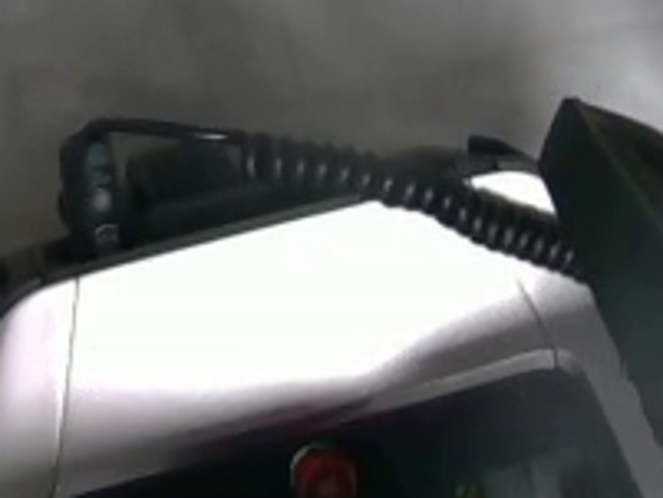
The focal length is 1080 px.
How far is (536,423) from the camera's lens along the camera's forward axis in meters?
0.535

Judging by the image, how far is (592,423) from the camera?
546 mm

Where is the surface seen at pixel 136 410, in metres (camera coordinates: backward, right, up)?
(-0.459, -0.084, -0.069)

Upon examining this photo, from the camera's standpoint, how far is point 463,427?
52.1cm

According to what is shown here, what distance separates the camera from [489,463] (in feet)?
1.747

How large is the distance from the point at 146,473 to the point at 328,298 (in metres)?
0.110

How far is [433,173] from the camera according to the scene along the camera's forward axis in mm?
470

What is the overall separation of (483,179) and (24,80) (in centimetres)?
30.1

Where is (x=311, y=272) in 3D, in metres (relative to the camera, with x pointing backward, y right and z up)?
(-0.467, -0.011, -0.009)

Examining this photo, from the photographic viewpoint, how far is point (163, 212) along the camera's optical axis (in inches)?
18.21

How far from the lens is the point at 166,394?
46.2cm

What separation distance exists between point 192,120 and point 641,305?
1.867 ft

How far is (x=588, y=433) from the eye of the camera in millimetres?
547

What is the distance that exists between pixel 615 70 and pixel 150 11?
326 mm

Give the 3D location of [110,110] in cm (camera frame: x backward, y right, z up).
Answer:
(-66.3, -13.9, 8.7)

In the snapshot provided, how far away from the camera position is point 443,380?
510mm
